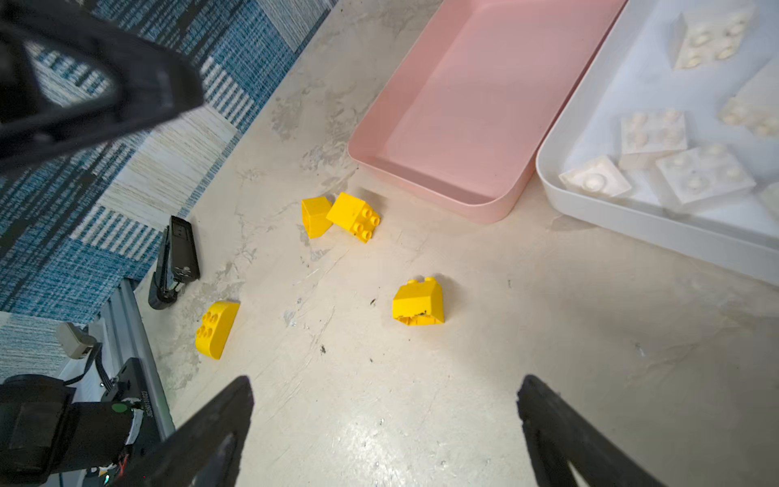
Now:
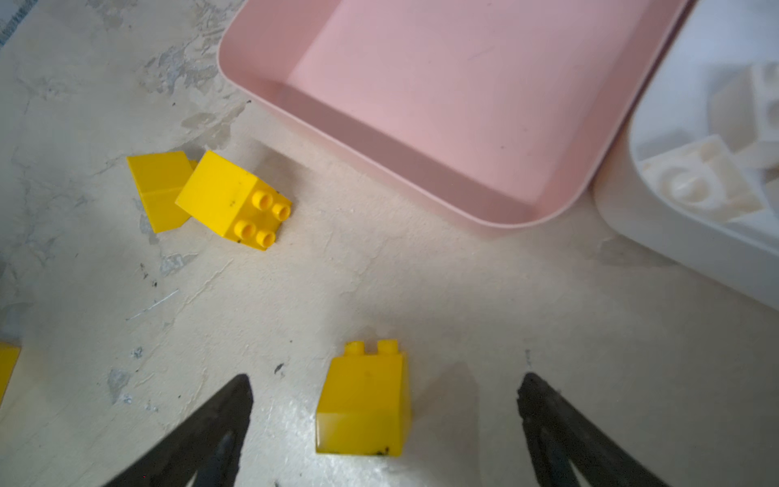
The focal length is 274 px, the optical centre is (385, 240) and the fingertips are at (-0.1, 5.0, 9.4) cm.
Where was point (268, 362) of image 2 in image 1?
[367, 299]
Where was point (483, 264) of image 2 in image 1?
[484, 238]
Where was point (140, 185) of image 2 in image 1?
[309, 211]
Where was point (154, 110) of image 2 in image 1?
[307, 179]
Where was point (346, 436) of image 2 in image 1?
[405, 307]
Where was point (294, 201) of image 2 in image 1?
[381, 216]
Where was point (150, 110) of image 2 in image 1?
[305, 179]
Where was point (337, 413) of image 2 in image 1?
[401, 299]
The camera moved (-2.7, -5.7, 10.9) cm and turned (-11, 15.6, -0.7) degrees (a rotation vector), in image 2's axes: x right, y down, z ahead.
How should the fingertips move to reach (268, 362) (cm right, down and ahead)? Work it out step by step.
In image 1: (367, 299)
Lens distortion: small
With the camera's turn undone = (367, 299) rotated by (11, -15.6, 0.7) degrees = (289, 246)
Disparity in y = 246 − 362 = -116 px
Pixels from centre = 246 − 240 = 6 px
Depth = (focal length × move down − pixels from centre × move ahead) ÷ disparity = (274 × (-5.7) − 6 × 10.9) ÷ (-116) = (-1561.8 − 65.4) ÷ (-116) = -1627.2 ÷ (-116) = 14.0 cm
Right of the camera ≈ -6.0 cm
Down from the camera ≈ 5.9 cm
From the fingertips = (right, down, depth) − fingertips = (-6.0, 5.9, 14.0) − (-0.1, 5.0, 9.4) = (-5.9, 0.9, 4.6) cm
Between the fingers? no
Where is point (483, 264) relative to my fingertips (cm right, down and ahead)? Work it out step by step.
In image 1: (484, 238)
Lens distortion: small
With the camera's turn undone = (484, 238) rotated by (11, -15.6, 0.7) degrees = (407, 187)
Disparity in y = 187 − 264 = -77 px
Pixels from centre = 187 − 240 = -53 px
Depth = (focal length × move down − pixels from centre × move ahead) ÷ disparity = (274 × (-5.7) − (-53) × 10.9) ÷ (-77) = (-1561.8 − (-577.7)) ÷ (-77) = -984.1 ÷ (-77) = 12.8 cm
Right of the camera = (x − centre x) × depth ÷ focal length = (483 − 385) × 12.8 ÷ 274 = 4.6 cm
Down from the camera = (y − centre y) × depth ÷ focal length = (264 − 240) × 12.8 ÷ 274 = 1.1 cm
From the fingertips = (right, down, depth) − fingertips = (4.6, 1.1, 12.8) − (-0.1, 5.0, 9.4) = (4.7, -3.9, 3.4) cm
Between the fingers? no
